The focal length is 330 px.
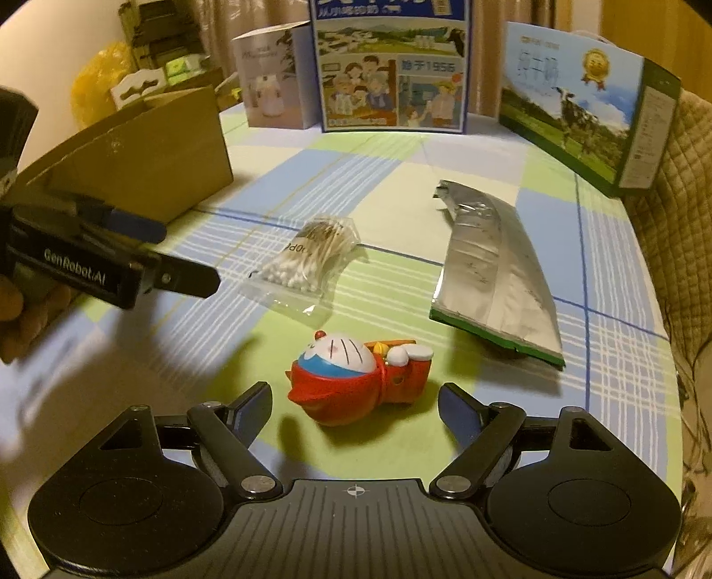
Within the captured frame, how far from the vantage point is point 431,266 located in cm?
25.0

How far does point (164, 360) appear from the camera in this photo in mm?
202

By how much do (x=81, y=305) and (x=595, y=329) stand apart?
17.71 inches

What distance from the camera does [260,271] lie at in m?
0.247

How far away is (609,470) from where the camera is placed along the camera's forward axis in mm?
50

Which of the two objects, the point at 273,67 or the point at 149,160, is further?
the point at 273,67

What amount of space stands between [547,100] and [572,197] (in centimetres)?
17.8

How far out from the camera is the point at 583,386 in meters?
0.169

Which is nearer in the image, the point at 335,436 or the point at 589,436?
the point at 589,436

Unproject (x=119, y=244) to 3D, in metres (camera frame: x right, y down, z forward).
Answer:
(-0.113, -0.029, 0.127)

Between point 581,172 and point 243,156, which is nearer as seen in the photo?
point 581,172

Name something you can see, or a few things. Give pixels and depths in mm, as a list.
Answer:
- checked cloth [401, 223]: 290 mm

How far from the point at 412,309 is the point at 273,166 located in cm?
28.5

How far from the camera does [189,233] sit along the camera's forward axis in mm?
307

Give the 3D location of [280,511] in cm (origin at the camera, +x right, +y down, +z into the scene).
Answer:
(-1.3, 3.6, 4.9)

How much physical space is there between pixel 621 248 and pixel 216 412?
36.7 cm

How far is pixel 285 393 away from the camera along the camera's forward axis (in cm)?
18.4

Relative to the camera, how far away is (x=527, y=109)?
408mm
